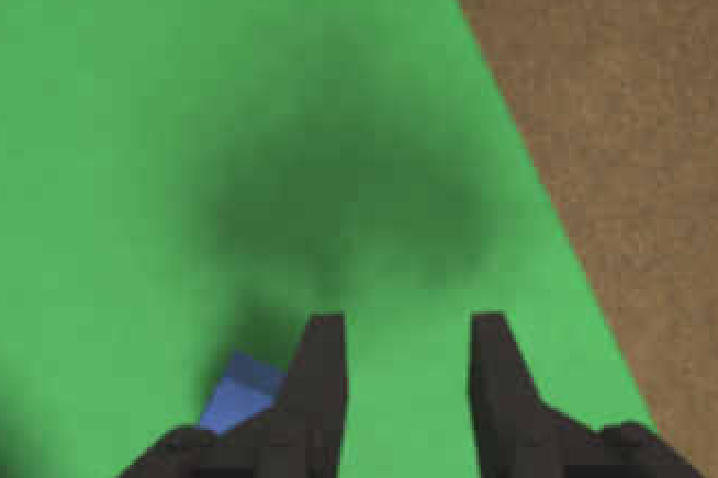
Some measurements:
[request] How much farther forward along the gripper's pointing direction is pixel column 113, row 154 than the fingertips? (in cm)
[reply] 3.0 cm.
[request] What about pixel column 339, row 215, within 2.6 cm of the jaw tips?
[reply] No.
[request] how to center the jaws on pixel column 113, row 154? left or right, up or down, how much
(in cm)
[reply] 7.2 cm left, 3.8 cm up.
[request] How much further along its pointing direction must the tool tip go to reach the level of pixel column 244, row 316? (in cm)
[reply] 2.1 cm.
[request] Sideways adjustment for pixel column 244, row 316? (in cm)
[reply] 4.3 cm left.
